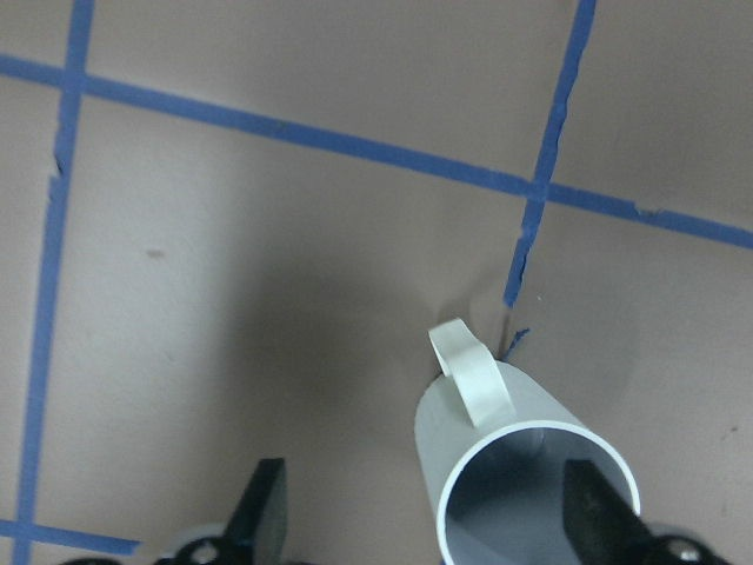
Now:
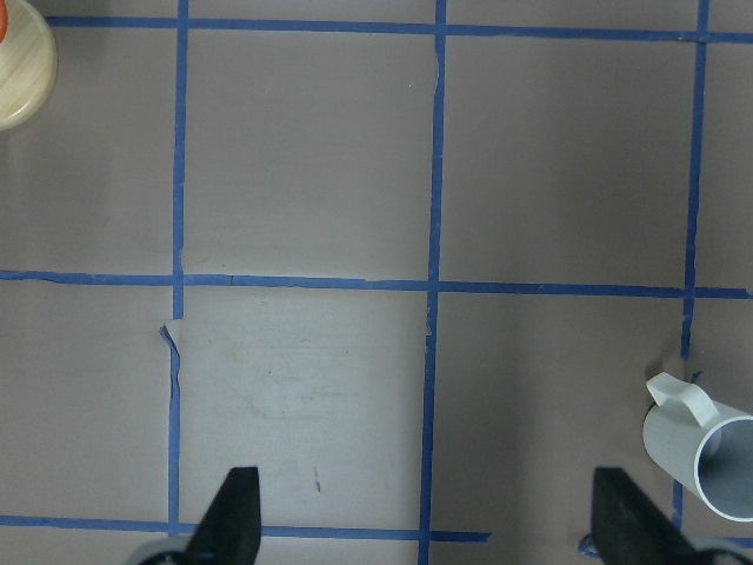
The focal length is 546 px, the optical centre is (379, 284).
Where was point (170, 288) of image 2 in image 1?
out of view
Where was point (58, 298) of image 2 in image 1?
out of view
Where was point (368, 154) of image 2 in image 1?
out of view
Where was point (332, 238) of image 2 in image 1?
out of view
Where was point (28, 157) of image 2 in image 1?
out of view
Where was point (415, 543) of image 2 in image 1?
out of view
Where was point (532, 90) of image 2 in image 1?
out of view
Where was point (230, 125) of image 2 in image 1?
out of view
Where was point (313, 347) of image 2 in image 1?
out of view
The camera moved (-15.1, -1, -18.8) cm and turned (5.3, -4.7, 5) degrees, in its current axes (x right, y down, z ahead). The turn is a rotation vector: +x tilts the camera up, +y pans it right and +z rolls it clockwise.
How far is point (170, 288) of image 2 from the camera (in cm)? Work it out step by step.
In image 1: out of view, so can't triangulate
Estimated depth ≈ 51.3 cm
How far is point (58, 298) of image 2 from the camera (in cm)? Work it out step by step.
In image 1: out of view, so can't triangulate
Estimated depth ≈ 51.3 cm
